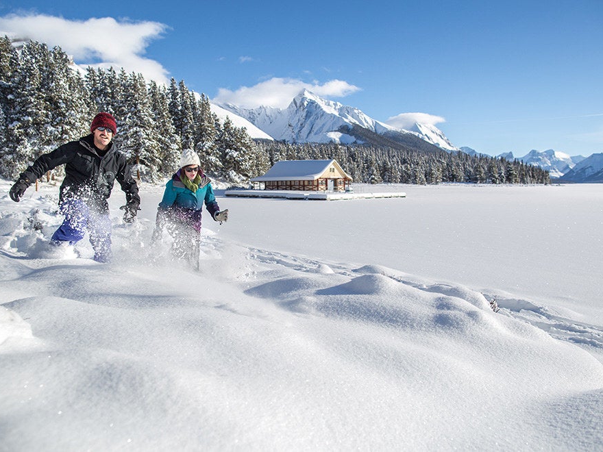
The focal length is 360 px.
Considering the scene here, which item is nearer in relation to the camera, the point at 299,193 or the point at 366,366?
the point at 366,366

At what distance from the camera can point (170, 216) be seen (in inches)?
191

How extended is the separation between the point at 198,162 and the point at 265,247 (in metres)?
3.39

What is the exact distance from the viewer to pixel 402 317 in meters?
2.49

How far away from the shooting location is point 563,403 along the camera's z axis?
1537 mm

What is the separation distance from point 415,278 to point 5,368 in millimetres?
4715

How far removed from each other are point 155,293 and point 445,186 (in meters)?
83.4

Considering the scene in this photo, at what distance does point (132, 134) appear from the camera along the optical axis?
1439 inches

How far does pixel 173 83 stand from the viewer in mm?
50170

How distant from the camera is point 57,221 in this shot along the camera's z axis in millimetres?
7057

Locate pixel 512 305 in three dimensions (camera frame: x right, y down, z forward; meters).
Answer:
(2.36, 0.89, 3.99)

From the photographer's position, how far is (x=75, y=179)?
165 inches

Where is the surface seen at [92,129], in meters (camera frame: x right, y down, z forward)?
(-2.43, -1.13, 4.24)

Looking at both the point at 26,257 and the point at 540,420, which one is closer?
the point at 540,420

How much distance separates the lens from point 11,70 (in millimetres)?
34968

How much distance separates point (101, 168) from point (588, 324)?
17.7 ft

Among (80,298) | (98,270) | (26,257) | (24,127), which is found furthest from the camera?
(24,127)

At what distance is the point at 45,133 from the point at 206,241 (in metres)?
31.3

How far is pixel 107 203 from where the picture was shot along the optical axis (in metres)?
4.51

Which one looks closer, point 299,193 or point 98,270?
point 98,270

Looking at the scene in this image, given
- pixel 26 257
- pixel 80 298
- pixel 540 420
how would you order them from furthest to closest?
pixel 26 257
pixel 80 298
pixel 540 420

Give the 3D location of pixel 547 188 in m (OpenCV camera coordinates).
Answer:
(48.22, -7.29, 69.66)

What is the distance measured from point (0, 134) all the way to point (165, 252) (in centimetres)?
3862
